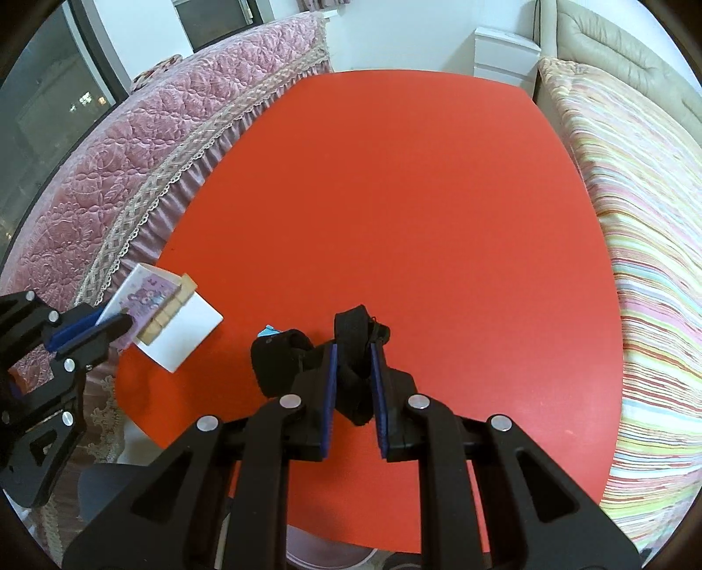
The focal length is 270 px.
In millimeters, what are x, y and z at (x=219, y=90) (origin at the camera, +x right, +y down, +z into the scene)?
(-223, -329, 329)

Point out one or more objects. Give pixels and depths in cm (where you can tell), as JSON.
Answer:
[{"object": "tan ridged strip", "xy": [169, 314], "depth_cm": 13.9}, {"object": "striped bed", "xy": [650, 263]}]

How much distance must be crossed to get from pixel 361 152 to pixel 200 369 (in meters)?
0.302

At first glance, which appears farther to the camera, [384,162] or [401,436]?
[384,162]

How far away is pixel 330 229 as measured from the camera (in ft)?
0.841

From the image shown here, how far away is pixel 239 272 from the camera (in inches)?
9.89

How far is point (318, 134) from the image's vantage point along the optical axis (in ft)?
1.141

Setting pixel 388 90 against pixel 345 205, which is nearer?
pixel 345 205

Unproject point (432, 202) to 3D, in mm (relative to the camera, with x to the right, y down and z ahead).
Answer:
(82, -82, 254)

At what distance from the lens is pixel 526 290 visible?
196 mm

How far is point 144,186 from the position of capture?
0.961 feet

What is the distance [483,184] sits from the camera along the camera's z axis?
0.257 metres

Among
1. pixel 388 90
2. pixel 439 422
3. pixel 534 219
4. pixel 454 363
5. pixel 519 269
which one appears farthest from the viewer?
pixel 388 90

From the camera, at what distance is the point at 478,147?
288 mm

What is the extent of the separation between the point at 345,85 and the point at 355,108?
133mm

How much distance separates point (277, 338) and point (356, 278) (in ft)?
0.330

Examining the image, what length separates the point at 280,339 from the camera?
144 millimetres

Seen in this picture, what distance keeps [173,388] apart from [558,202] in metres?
0.452
